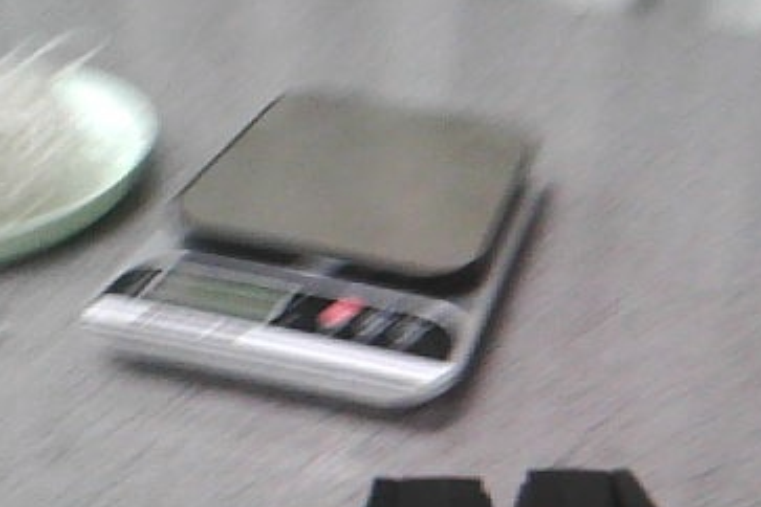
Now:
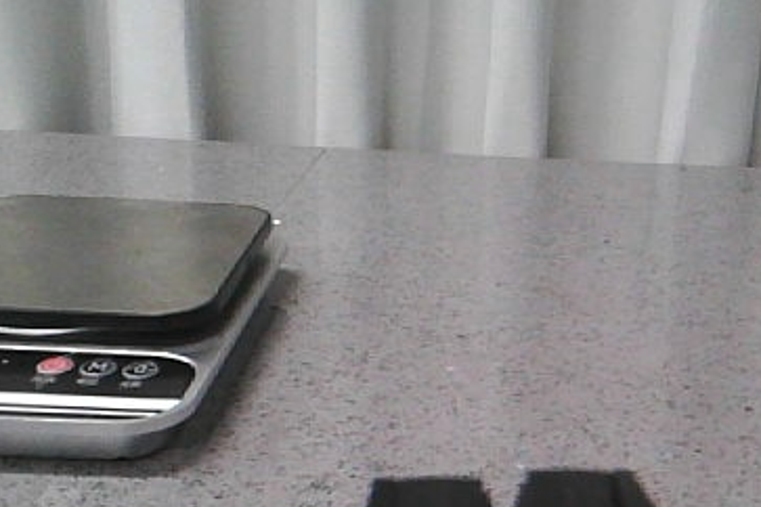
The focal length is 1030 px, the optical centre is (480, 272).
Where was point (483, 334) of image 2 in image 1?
[726, 296]
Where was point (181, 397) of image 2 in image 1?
[446, 358]
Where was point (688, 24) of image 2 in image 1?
out of view
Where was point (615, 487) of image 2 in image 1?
on the gripper
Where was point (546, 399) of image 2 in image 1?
out of view
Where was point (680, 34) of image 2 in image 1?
out of view
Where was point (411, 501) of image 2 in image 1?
on the gripper
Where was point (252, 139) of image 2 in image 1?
out of view
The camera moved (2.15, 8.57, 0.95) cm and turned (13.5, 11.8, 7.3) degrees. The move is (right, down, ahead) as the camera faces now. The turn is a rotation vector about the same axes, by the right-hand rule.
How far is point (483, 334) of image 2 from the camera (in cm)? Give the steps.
Same point in image 1: (726, 296)
Lens distortion: small
Corrected for the turn = (726, 296) rotated by (-13.5, -11.8, -7.3) degrees = (530, 522)
Shift in y = 522 - 334 = 188 px
Pixels from centre = 522 - 272 = 250 px
Depth = (focal length * move down - pixels from centre * move ahead) / shift = (1030 * 8.57 - 250 * 0.95) / 188 = (8827.1 - 237.5) / 188 = 8589.6 / 188 = 45.7 cm
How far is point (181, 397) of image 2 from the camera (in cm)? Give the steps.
Same point in image 1: (446, 358)
Lens distortion: small
Corrected for the turn = (446, 358) rotated by (-13.5, -11.8, -7.3) degrees = (250, 637)
Shift in y = 637 - 397 = 240 px
Pixels from centre = 637 - 272 = 365 px
Depth = (focal length * move down - pixels from centre * move ahead) / shift = (1030 * 8.57 - 365 * 0.95) / 240 = (8827.1 - 346.75) / 240 = 8480.35 / 240 = 35.3 cm
